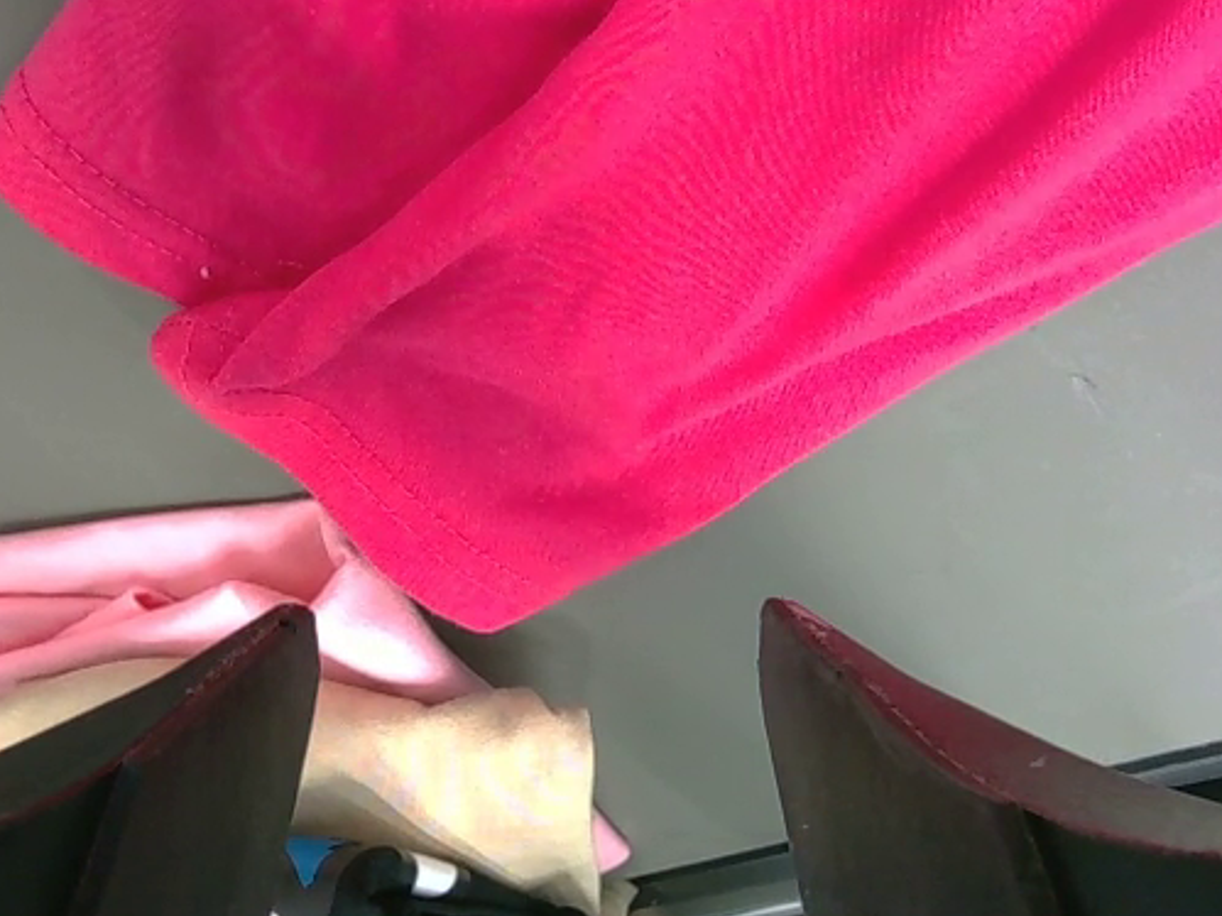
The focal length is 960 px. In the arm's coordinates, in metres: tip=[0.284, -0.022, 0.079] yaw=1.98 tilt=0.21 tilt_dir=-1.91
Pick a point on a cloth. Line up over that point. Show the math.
Cloth: at (544, 221)
Spot straight below the gripper: (575, 432)
Offset right in the image ≈ -0.005 m
Offset up in the image ≈ 0.044 m
Image right, in the arm's axes = (cos(yaw), sin(yaw)) = (cos(1.98), sin(1.98)) = (-0.398, 0.917)
Image up, in the arm's axes = (-sin(yaw), cos(yaw)) = (-0.917, -0.398)
Move = offset right * image right + offset up * image up = -0.005 * (-0.398, 0.917) + 0.044 * (-0.917, -0.398) = (-0.038, -0.022) m
Goal = tip + move = (0.284, -0.022) + (-0.038, -0.022) = (0.246, -0.044) m
Length of the move = sqrt((-0.038)^2 + (-0.022)^2) = 0.044 m
Already lined up (within 0.02 m)? 0.044 >= 0.02, so no
